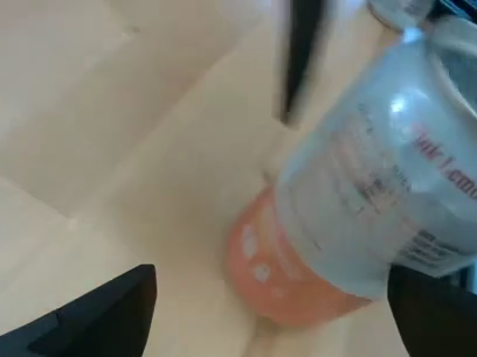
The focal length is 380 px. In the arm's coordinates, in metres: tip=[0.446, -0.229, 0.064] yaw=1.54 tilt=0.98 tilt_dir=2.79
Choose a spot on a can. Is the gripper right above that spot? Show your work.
Can: pixel (386, 175)
Spot straight below the gripper: (191, 335)
Error right in the picture ≈ 0.015 m
Error up in the picture ≈ 0.019 m
Picture right, in the arm's axes = (cos(yaw), sin(yaw)) = (cos(1.54), sin(1.54)) = (0.031, 1.000)
Picture up, in the arm's axes = (-sin(yaw), cos(yaw)) = (-1.000, 0.031)
Move = error right × picture right + error up × picture up = 0.015 × (0.031, 1.000) + 0.019 × (-1.000, 0.031) = (-0.019, 0.016) m
Goal = tip + move = (0.446, -0.229) + (-0.019, 0.016) = (0.427, -0.213) m
Length of the move = √((-0.019)² + 0.016²) = 0.025 m
Lined up (within 0.02 m)? 0.025 ≥ 0.02, so no
